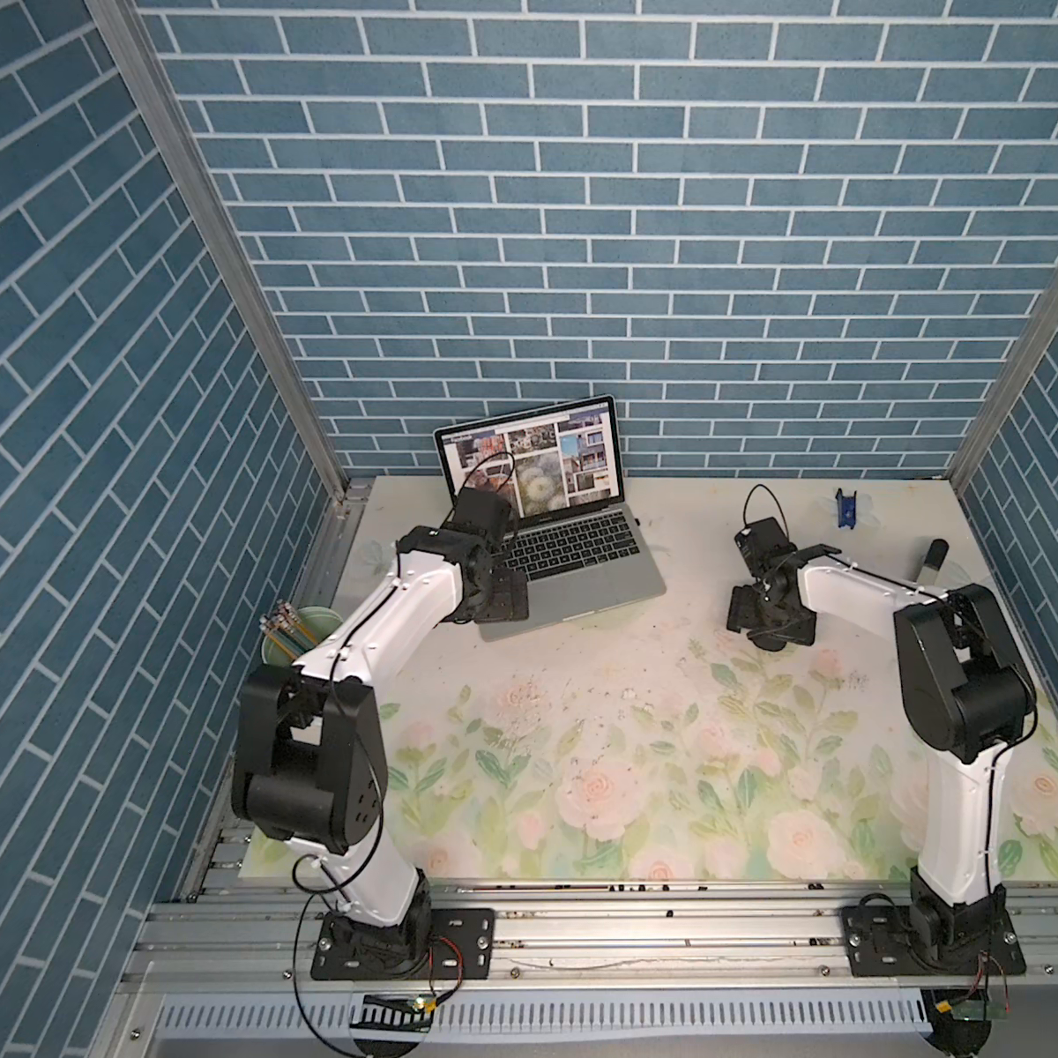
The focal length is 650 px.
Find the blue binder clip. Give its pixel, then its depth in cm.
(847, 505), 117.4 cm
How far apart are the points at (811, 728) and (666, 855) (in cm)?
27.1
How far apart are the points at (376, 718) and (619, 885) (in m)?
0.487
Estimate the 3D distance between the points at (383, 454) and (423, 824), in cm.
67.9
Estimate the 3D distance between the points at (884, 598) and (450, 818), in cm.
60.8
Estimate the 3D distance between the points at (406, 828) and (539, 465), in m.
0.580
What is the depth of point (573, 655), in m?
1.000
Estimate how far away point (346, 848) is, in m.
0.483
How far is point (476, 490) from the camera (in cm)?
73.6
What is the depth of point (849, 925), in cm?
76.0
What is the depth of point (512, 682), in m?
0.967
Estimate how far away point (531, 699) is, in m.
0.949
